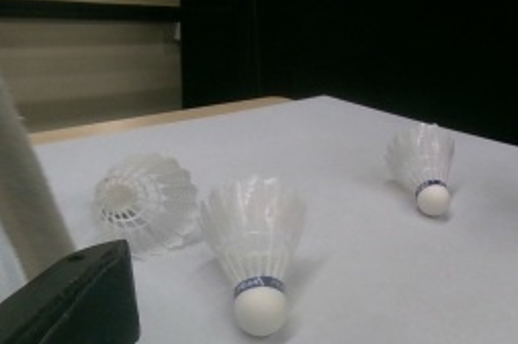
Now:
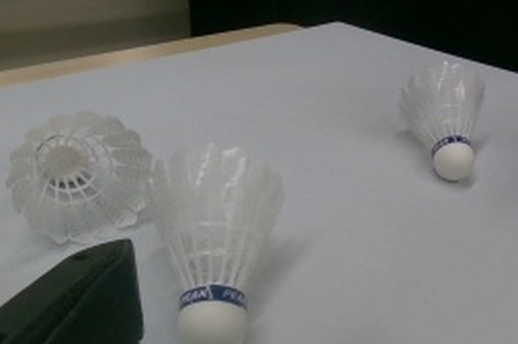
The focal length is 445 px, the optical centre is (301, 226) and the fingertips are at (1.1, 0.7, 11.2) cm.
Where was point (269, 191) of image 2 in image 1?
[298, 212]
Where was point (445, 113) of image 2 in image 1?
[424, 163]
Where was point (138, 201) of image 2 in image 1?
[183, 227]
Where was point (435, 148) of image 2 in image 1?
[418, 190]
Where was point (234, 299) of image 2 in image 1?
[278, 287]
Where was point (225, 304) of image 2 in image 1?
[272, 290]
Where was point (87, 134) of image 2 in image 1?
[143, 173]
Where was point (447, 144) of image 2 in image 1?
[427, 187]
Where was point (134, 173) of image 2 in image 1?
[180, 205]
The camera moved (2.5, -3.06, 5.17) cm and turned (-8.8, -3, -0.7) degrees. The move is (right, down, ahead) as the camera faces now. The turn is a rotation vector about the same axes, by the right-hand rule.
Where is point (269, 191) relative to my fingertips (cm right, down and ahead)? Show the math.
In image 1: (298, 212)
Lens distortion: small
With the camera's turn undone = (298, 212) rotated by (8.8, 3, 0.7) degrees = (322, 143)
Shift in x = 322 − 269 = 53 px
Pixels from centre = 322 − 301 = 21 px
Depth = (focal length × move right − pixels from centre × move ahead) ÷ shift = (445 × 2.5 − 21 × 5.17) ÷ 53 = (1112.5 − 108.57) ÷ 53 = 1003.93 ÷ 53 = 18.9 cm
Right of the camera = (x − centre x) × depth ÷ focal length = (269 − 301) × 18.9 ÷ 445 = -1.4 cm
Down from the camera = (y − centre y) × depth ÷ focal length = (191 − 226) × 18.9 ÷ 445 = -1.5 cm
Offset = (right, down, depth) − fingertips = (-1.4, -1.5, 18.9) − (1.1, 0.7, 11.2) = (-2.5, -2.2, 7.7) cm
Between the fingers? no
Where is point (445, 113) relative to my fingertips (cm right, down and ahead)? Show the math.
In image 1: (424, 163)
Lens distortion: small
With the camera's turn undone = (424, 163) rotated by (8.8, 3, 0.7) degrees = (456, 91)
Shift in y = 91 − 113 = -22 px
Pixels from centre = 91 − 226 = -135 px
Depth = (focal length × move down − pixels from centre × move ahead) ÷ shift = (445 × (-3.06) − (-135) × 5.17) ÷ (-22) = (-1361.7 − (-697.95)) ÷ (-22) = -663.75 ÷ (-22) = 30.2 cm
Right of the camera = (x − centre x) × depth ÷ focal length = (445 − 301) × 30.2 ÷ 445 = 9.8 cm
Down from the camera = (y − centre y) × depth ÷ focal length = (113 − 226) × 30.2 ÷ 445 = -7.7 cm
Offset = (right, down, depth) − fingertips = (9.8, -7.7, 30.2) − (1.1, 0.7, 11.2) = (8.7, -8.4, 19.0) cm
Between the fingers? no
